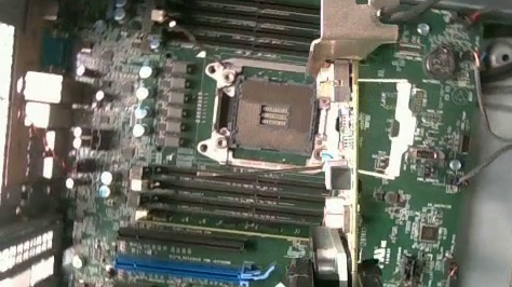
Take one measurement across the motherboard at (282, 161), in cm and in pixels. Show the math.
Real size ≈ 28.9 cm
Endpoints: (65, 169), (467, 155)
Apparent size = √((467 − 65)² + (169 − 155)²) = 402 px
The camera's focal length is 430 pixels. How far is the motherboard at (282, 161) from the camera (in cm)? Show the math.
Depth = focal length × real size ÷ apparent size = 430 × 28.9 ÷ 402 = 30.9 cm
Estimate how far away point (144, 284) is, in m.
0.307
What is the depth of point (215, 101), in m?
0.298
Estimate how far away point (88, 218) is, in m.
0.305
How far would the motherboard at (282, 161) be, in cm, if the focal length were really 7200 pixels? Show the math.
Depth = focal length × real size ÷ apparent size = 7200 × 28.9 ÷ 402 = 517.6 cm
